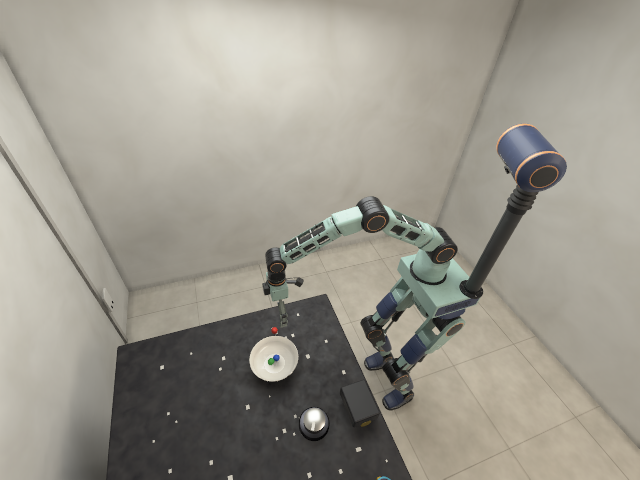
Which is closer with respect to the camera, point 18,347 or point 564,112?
point 18,347

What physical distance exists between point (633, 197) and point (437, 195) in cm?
138.1

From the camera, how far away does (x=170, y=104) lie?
1.729 m

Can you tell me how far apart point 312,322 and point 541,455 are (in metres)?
1.490

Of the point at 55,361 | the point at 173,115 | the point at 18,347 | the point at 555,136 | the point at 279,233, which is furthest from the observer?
the point at 279,233

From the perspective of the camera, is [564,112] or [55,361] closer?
[55,361]

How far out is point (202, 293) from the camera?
2.476 metres

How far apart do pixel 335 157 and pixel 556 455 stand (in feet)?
7.033

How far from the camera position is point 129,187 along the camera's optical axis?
6.368 feet

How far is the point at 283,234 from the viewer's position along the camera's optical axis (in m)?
2.598

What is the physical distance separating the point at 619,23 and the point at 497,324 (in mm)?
1834

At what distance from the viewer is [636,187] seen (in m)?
1.631

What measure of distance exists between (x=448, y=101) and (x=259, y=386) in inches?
84.45

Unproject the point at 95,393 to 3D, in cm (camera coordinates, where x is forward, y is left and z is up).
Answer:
(160.0, 107.4, -73.5)

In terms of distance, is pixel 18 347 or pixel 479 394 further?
pixel 479 394

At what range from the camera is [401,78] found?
6.804 feet

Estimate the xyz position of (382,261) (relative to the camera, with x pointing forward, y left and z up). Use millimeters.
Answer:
(2817, -526, -181)

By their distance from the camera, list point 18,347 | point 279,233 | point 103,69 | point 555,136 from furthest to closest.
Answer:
point 279,233 → point 555,136 → point 103,69 → point 18,347

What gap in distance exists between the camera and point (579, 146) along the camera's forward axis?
1.840 m

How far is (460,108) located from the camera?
2381mm

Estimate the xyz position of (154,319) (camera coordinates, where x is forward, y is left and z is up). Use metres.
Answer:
(2.293, 1.135, -0.545)

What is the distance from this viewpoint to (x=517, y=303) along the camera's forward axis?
8.033ft

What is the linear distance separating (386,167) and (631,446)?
2.190 m
